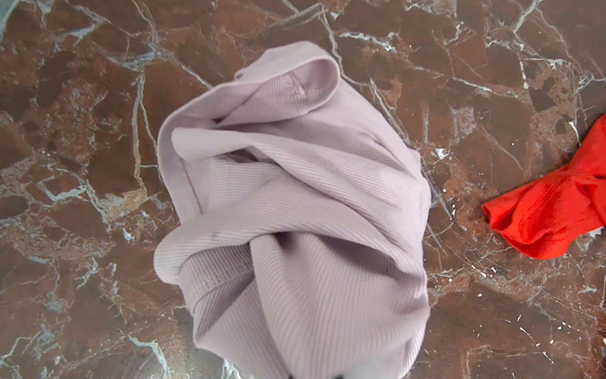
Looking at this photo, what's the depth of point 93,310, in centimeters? 24.4 centimeters
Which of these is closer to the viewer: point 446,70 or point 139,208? point 139,208
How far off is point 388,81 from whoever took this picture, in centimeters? 29.8 centimeters
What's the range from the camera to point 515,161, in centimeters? 30.2 centimeters
